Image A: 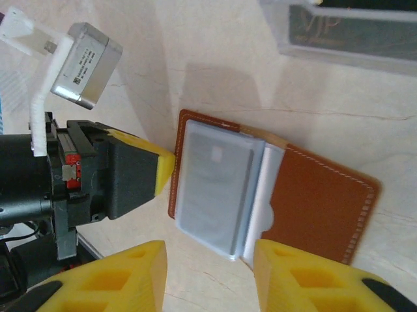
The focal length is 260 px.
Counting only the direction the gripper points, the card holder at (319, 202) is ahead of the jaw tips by 0.06m.
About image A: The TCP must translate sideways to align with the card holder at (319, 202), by 0.07m to the right.
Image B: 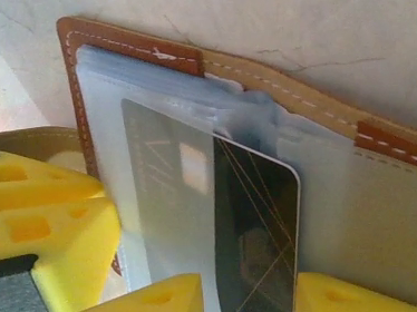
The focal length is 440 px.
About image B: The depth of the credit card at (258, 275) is 0.10m.
